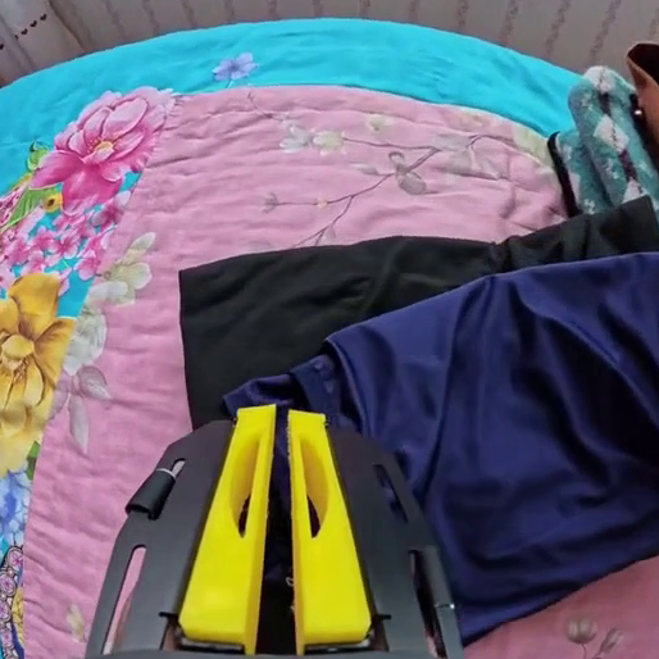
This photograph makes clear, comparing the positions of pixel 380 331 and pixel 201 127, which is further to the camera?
pixel 201 127

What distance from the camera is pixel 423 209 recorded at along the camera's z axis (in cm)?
32.1

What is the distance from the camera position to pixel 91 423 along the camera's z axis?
0.794ft

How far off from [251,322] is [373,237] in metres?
0.137

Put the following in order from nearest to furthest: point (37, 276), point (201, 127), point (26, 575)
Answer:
1. point (26, 575)
2. point (37, 276)
3. point (201, 127)

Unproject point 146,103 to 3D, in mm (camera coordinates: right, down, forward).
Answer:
(-240, -334, 424)

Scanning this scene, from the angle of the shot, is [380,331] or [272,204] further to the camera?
[272,204]

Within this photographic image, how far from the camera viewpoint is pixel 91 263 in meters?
0.316

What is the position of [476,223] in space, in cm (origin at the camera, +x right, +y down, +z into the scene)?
(13.4, -10.0, 31.6)

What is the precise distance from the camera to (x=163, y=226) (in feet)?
1.065

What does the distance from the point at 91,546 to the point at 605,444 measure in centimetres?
36.3

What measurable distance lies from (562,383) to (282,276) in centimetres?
19.0

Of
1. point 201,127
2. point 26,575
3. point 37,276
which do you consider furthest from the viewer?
point 201,127

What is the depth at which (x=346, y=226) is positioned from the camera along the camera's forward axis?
12.37 inches

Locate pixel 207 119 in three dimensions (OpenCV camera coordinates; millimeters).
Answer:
(-136, -257, 386)

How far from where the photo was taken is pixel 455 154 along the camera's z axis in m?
0.350

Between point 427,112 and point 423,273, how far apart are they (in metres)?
0.244

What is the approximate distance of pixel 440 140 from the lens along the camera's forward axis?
0.357 meters

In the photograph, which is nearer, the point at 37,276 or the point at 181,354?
the point at 181,354

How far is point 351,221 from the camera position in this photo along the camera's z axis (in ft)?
1.037

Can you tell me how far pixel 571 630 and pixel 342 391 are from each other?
0.277 metres

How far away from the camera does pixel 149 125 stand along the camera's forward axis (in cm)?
40.0

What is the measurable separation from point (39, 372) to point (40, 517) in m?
0.137
